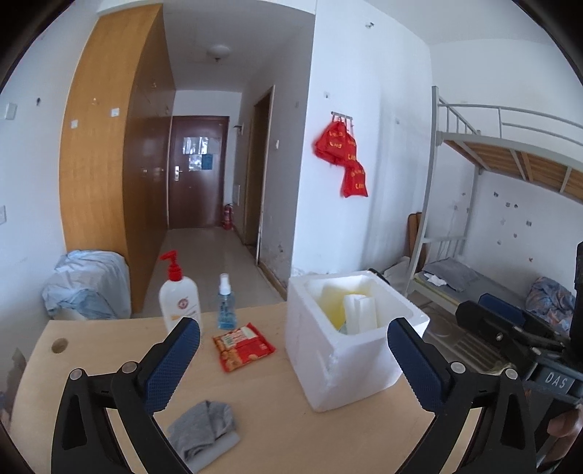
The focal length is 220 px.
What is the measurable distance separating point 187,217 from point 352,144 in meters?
3.17

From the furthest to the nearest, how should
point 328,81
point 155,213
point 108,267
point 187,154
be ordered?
point 187,154, point 155,213, point 328,81, point 108,267

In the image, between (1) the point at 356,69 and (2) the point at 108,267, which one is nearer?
(2) the point at 108,267

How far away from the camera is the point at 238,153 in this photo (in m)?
3.32

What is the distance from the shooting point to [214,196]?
3734mm

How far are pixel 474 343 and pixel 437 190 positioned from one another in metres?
1.61

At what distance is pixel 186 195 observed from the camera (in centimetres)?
351.1

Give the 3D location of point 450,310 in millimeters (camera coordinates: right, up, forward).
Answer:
(1019, -368, 1154)

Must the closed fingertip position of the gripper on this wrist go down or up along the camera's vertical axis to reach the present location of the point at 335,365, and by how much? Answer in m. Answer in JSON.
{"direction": "down", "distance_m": 0.098}

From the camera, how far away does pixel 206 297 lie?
185.6 cm

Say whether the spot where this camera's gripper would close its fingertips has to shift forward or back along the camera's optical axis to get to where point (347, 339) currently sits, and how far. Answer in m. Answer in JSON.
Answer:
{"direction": "forward", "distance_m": 0.114}

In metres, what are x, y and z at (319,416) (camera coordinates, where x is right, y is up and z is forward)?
(0.041, -0.256, 0.283)

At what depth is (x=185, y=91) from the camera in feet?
9.09

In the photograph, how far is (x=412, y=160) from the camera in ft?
6.34

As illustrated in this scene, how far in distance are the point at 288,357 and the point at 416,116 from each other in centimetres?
248.0

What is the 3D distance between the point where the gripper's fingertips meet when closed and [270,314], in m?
0.43

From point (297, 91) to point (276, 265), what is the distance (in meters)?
1.54

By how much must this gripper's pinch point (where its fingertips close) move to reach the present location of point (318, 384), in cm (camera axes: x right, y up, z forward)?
(3.5, -14.6, 14.2)

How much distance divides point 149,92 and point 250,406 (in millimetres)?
2337

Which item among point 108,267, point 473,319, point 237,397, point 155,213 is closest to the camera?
point 473,319

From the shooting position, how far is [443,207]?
1975 millimetres

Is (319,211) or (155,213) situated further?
(155,213)

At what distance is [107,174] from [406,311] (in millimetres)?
1708

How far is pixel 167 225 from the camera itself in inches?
136.56

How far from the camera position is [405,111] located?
1679 mm

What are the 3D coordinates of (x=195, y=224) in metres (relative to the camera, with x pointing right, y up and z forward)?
(-1.757, 0.534, 3.741)

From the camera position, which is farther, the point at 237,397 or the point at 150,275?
the point at 150,275
